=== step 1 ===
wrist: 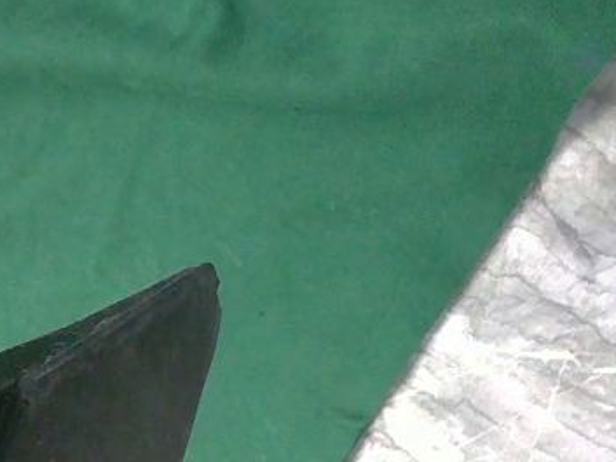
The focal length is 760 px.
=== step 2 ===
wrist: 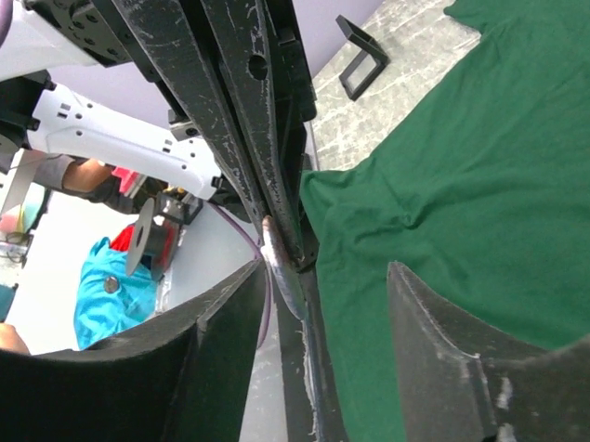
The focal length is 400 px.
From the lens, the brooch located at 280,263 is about 158 mm away.
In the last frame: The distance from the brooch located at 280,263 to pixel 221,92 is 72 mm.
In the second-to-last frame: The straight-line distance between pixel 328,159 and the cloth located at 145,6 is 69 mm.
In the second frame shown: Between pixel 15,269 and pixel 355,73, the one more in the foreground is pixel 355,73.
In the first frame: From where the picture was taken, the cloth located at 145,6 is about 229 mm away.
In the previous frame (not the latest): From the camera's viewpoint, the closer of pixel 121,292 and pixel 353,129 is pixel 353,129.
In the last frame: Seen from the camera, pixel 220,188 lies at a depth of 503 mm.
